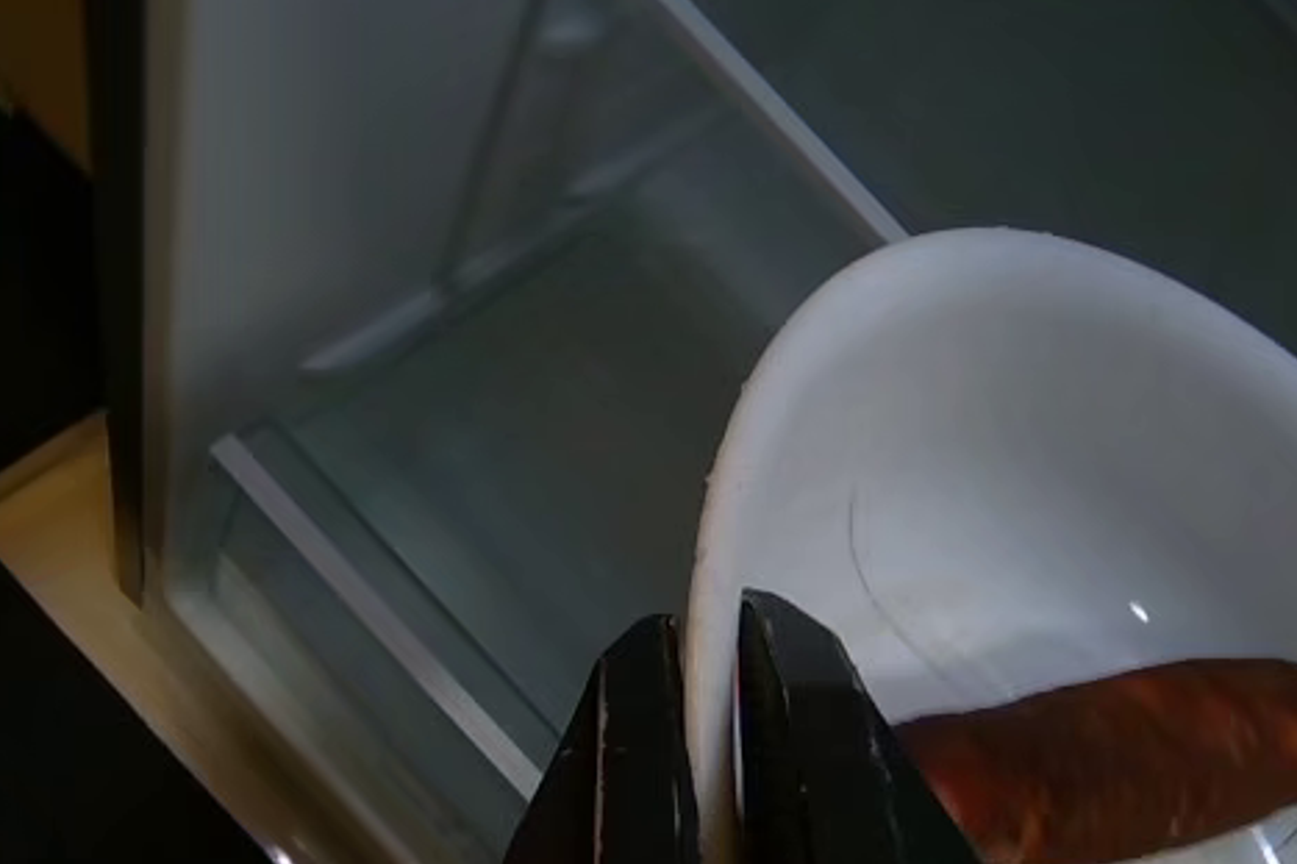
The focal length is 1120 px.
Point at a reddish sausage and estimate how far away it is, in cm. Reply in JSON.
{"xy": [1123, 762], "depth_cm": 14.2}
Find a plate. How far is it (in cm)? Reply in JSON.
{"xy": [1106, 518], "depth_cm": 17.0}
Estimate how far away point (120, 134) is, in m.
0.275
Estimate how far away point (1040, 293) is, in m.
0.146
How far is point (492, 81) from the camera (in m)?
0.344
